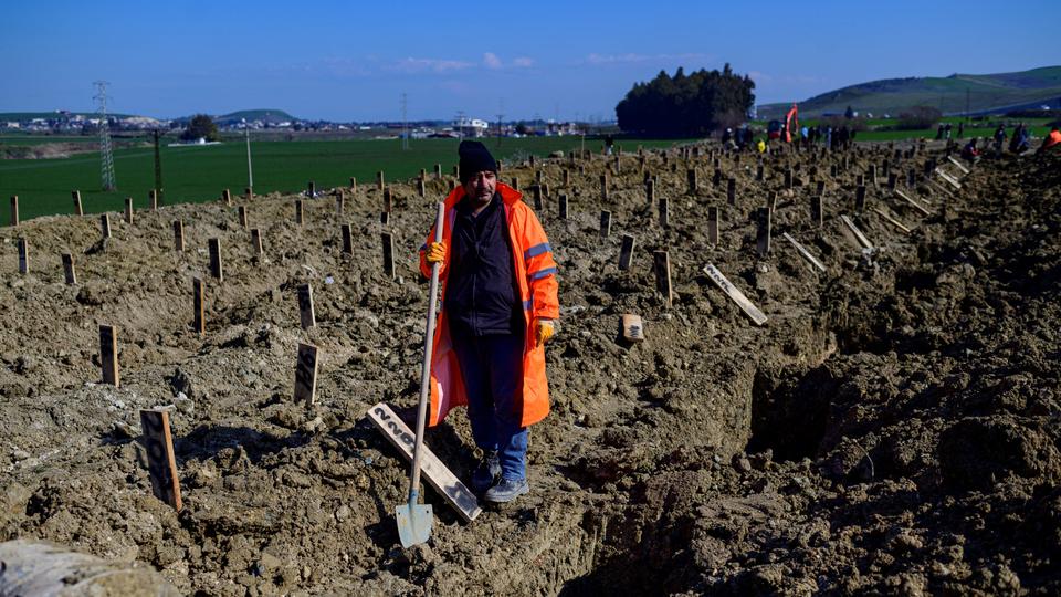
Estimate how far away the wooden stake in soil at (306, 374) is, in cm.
592.2
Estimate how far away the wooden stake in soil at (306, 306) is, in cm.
810.2
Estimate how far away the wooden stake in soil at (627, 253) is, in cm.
1053.1
